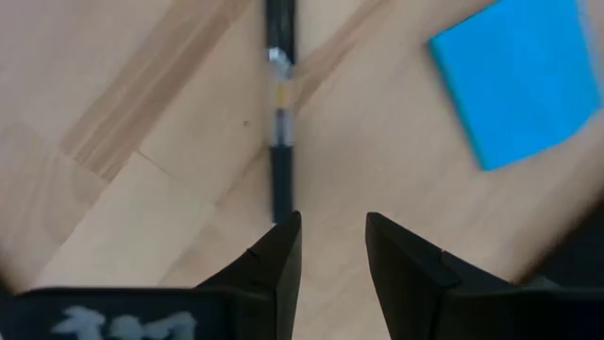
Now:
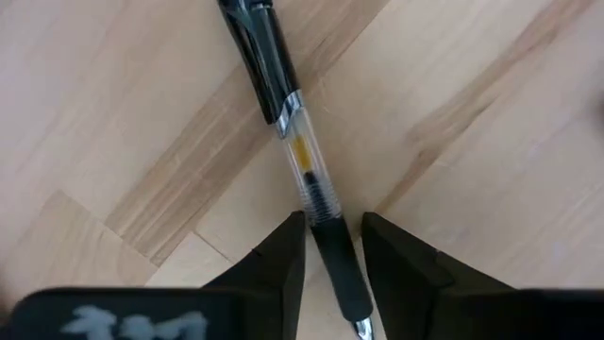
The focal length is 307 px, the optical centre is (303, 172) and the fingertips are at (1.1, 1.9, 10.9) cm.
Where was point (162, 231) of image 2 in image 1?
[112, 150]
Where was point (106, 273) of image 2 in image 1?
[61, 191]
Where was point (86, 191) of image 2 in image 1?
[40, 119]
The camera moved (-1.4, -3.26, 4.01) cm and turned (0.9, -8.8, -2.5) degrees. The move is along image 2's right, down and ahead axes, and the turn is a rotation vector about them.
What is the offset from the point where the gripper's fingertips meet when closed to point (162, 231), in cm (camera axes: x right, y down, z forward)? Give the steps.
Same point in image 1: (112, 150)
Lens distortion: small
With the camera's turn undone = (112, 150) rotated by (-0.9, 8.8, 2.5) degrees = (173, 150)
Disparity in y = 150 − 231 = -81 px
Pixels from centre = 150 − 172 = -22 px
Depth = (focal length × move down − pixels from centre × move ahead) ÷ disparity = (307 × (-3.26) − (-22) × 4.01) ÷ (-81) = (-1000.82 − (-88.22)) ÷ (-81) = -912.6 ÷ (-81) = 11.3 cm
Right of the camera = (x − centre x) × depth ÷ focal length = (162 − 303) × 11.3 ÷ 307 = -5.2 cm
Down from the camera = (y − centre y) × depth ÷ focal length = (231 − 172) × 11.3 ÷ 307 = 2.2 cm
From the fingertips = (right, down, depth) − fingertips = (-5.2, 2.2, 11.3) − (1.1, 1.9, 10.9) = (-6.3, 0.3, 0.4) cm
Between the fingers? no
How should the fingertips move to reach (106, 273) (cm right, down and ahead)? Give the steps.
Same point in image 1: (61, 191)
Lens distortion: small
With the camera's turn undone = (61, 191) rotated by (-0.9, 8.8, 2.5) degrees = (129, 185)
Disparity in y = 185 − 273 = -88 px
Pixels from centre = 185 − 172 = 13 px
Depth = (focal length × move down − pixels from centre × move ahead) ÷ disparity = (307 × (-3.26) − 13 × 4.01) ÷ (-88) = (-1000.82 − 52.13) ÷ (-88) = -1052.95 ÷ (-88) = 12.0 cm
Right of the camera ≈ -7.9 cm
Down from the camera ≈ 4.0 cm
From the fingertips = (right, down, depth) − fingertips = (-7.9, 4.0, 12.0) − (1.1, 1.9, 10.9) = (-9.0, 2.1, 1.1) cm
Between the fingers? no
